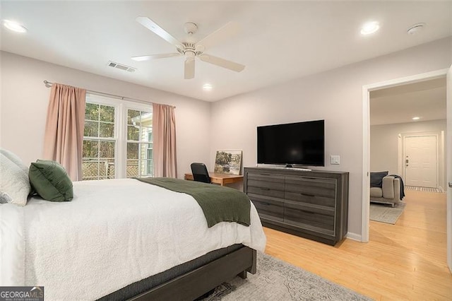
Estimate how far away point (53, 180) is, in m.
1.38
